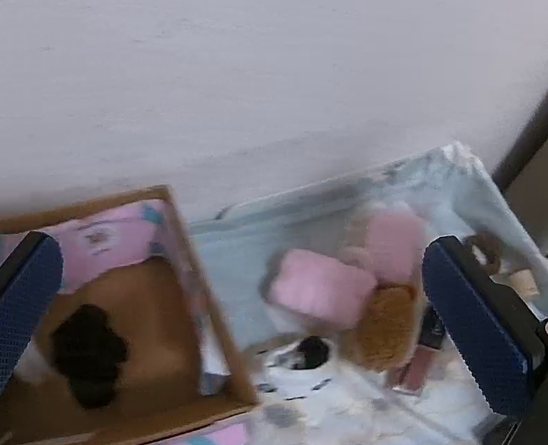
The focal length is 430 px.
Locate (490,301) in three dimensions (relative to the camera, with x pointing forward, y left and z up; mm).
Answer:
(85, -47, -19)

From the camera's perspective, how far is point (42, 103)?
22.9 cm

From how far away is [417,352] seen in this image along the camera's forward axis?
1.211 feet

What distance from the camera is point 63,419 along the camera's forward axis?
0.295 metres

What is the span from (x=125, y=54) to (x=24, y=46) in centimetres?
6.2

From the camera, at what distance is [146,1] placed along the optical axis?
0.672ft

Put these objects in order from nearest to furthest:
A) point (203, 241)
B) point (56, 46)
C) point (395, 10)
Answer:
point (56, 46) → point (395, 10) → point (203, 241)

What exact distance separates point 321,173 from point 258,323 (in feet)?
0.506

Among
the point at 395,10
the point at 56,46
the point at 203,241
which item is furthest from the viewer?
the point at 203,241

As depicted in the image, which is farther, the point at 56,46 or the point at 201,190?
the point at 201,190

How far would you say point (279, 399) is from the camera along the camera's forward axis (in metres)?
0.352

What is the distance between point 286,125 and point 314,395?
233mm

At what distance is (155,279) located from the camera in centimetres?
36.4

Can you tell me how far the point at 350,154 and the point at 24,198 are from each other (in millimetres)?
291

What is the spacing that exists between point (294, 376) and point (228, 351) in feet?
0.368

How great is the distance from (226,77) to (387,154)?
22.0 centimetres

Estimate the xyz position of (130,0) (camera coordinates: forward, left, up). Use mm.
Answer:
(200, 78, 119)

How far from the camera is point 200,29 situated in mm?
234

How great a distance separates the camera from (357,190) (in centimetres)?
44.2

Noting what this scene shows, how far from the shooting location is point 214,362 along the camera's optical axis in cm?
28.1

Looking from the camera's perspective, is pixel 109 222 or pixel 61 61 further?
pixel 109 222

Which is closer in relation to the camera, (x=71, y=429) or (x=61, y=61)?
(x=61, y=61)

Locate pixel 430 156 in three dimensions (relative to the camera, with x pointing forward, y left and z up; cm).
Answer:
(46.6, -18.0, 7.0)
